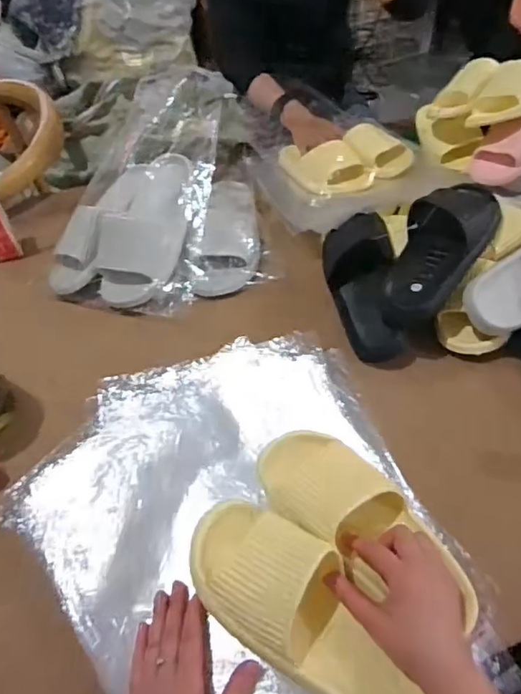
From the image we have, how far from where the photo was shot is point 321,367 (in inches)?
26.87

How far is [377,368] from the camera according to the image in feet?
2.505

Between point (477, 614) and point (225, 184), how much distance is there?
77.6cm

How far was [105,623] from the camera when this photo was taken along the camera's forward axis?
524 millimetres

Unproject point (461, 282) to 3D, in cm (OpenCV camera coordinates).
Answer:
(28.1, -9.0, 72.3)

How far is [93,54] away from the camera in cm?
247.3

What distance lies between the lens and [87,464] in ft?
2.025

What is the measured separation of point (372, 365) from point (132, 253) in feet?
1.337

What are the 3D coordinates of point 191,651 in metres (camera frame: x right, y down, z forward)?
(-0.061, 0.274, 0.486)

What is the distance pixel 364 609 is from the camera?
479 millimetres

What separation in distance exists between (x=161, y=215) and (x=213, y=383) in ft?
1.038

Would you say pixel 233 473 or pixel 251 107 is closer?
pixel 233 473

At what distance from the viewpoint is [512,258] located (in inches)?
28.88

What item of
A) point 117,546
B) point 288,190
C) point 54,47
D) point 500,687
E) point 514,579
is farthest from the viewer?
point 54,47

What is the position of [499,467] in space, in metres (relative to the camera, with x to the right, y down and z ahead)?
(0.317, 0.160, 0.685)

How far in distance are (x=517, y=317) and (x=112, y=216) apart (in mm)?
609

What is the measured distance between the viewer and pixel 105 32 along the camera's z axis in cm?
243.9

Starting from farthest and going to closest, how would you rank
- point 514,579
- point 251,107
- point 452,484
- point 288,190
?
point 251,107 > point 288,190 > point 452,484 > point 514,579

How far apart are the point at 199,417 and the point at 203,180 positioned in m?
0.379

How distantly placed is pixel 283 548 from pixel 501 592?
331 millimetres

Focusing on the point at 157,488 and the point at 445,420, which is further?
the point at 445,420

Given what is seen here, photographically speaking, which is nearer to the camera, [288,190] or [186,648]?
[186,648]

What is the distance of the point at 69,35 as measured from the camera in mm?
2428
